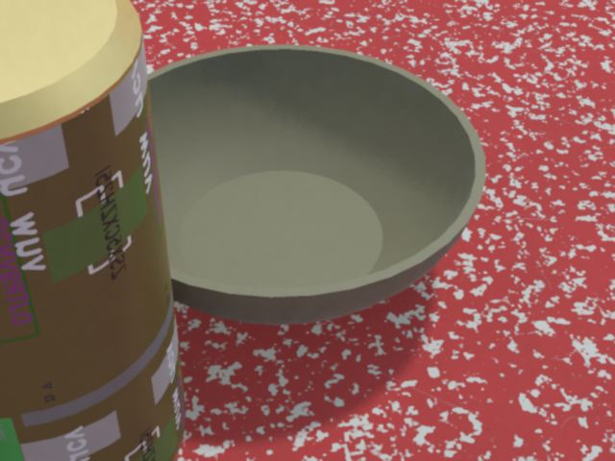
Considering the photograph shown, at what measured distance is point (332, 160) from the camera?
0.33m

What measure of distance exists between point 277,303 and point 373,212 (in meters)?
0.08

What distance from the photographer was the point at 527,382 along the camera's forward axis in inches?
10.67

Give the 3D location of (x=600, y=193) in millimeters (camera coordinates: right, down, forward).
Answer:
(100, -13, 333)

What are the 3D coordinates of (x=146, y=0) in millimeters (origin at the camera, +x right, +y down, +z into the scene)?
(-71, -101, 430)

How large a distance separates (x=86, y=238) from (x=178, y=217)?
0.14 m

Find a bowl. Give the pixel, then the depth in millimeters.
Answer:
[307,181], 330 millimeters

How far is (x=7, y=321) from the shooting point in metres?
0.18

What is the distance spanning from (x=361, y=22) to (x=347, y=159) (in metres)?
0.11

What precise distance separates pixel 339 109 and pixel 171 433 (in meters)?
0.14

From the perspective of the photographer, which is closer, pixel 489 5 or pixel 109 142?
pixel 109 142

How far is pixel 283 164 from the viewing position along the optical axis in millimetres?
335

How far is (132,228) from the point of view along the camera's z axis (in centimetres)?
18.9

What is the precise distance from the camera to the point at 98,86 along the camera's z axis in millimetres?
165

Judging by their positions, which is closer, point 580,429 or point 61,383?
point 61,383

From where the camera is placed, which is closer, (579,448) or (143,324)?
(143,324)

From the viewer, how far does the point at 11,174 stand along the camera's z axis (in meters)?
0.16

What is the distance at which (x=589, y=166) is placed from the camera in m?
0.34
